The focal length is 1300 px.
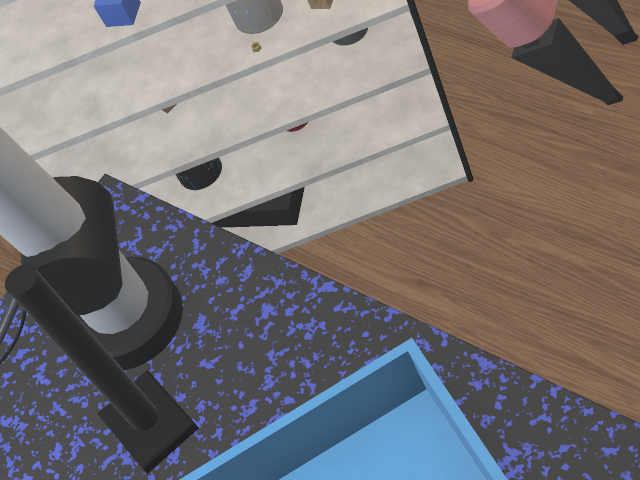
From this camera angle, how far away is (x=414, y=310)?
201.2 centimetres

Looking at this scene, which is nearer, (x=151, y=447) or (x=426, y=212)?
(x=151, y=447)

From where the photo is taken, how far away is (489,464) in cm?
103.8

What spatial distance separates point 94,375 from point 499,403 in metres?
0.358

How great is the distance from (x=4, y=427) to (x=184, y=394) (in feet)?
0.630

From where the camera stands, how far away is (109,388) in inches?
45.56

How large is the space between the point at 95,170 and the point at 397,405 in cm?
94.6

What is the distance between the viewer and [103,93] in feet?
6.148

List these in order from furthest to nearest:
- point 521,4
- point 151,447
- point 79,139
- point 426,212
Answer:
1. point 426,212
2. point 79,139
3. point 151,447
4. point 521,4

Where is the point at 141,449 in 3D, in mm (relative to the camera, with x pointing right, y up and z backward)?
(-167, -196, -1214)

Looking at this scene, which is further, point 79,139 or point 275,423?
point 79,139

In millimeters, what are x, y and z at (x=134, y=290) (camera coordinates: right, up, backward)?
(-180, -49, -1257)

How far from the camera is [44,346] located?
133.6 cm

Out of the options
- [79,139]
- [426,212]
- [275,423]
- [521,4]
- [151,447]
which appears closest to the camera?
[521,4]

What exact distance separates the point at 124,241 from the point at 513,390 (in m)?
0.464

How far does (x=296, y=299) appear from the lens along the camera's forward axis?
50.23 inches

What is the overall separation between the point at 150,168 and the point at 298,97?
0.247 metres

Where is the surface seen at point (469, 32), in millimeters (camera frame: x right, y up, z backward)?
(265, 368, -2302)

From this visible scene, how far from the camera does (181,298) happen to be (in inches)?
51.66

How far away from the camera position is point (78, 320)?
3.594 feet

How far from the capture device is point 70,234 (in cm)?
116.1

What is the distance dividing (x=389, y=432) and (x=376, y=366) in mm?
77
